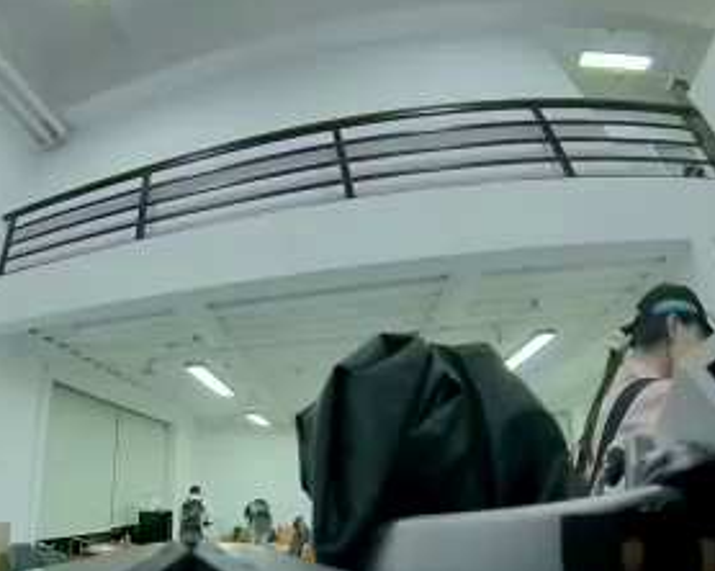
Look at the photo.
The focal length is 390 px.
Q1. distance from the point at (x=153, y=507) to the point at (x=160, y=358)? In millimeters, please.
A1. 3177mm

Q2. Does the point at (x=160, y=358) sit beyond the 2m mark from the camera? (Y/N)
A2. Y

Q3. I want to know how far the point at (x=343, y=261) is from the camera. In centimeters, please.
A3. 234.3cm

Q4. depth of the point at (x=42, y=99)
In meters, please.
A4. 3.055m

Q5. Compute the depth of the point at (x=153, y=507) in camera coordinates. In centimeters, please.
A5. 467.2cm

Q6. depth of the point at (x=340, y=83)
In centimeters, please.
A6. 336.9cm

